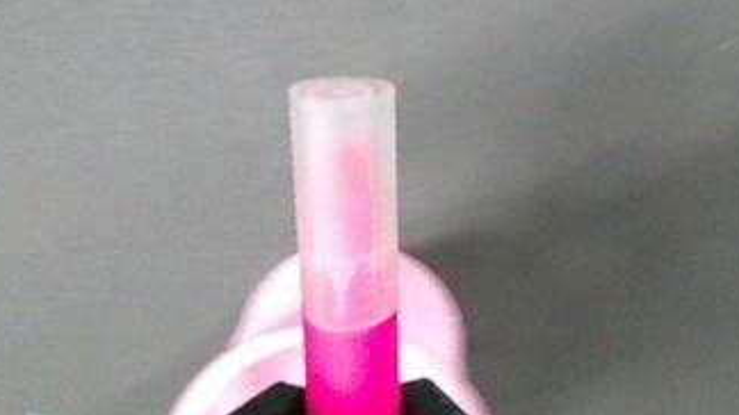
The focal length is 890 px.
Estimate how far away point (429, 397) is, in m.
0.144
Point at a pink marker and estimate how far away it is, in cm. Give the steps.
Position in the image: (343, 117)
Edge pixels: (307, 367), (398, 365)
Size in pixels = sqrt((398 - 307)**2 + (367 - 365)**2) = 91 px
Real size ~ 1.4 cm
Distance from the camera = focal length * real size / size in pixels = 890 * 1.4 / 91 = 13.7 cm
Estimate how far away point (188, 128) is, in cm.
32.0
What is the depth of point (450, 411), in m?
0.139
